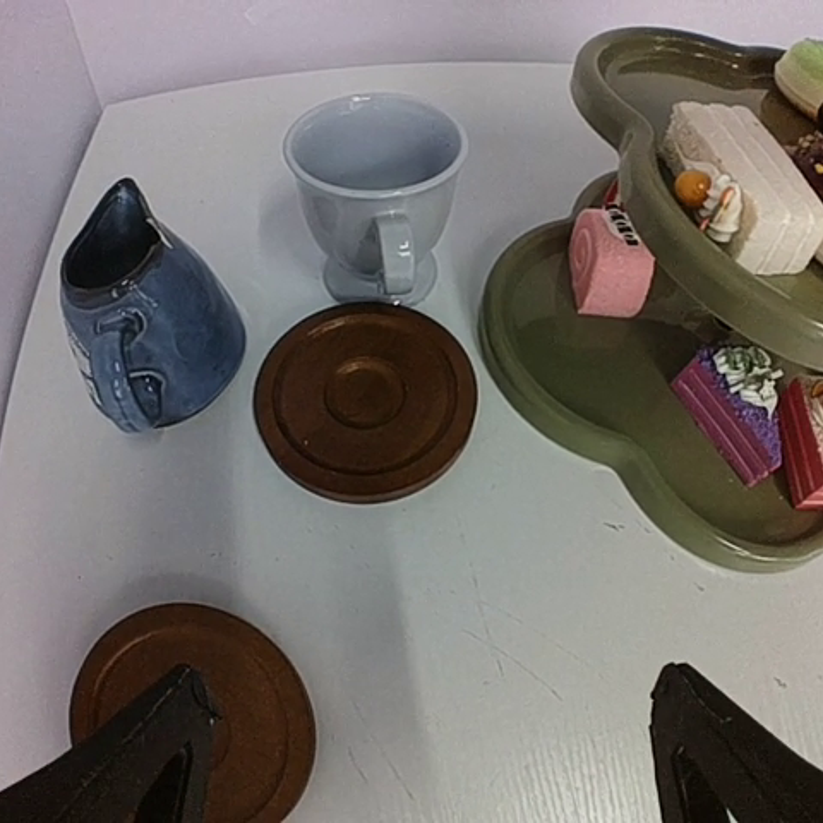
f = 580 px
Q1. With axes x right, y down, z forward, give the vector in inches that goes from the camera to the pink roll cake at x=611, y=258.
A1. (3.7, -3.1, 11.9)

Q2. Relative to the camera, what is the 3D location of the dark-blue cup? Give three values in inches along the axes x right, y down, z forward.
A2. (-4.9, -1.1, 9.4)

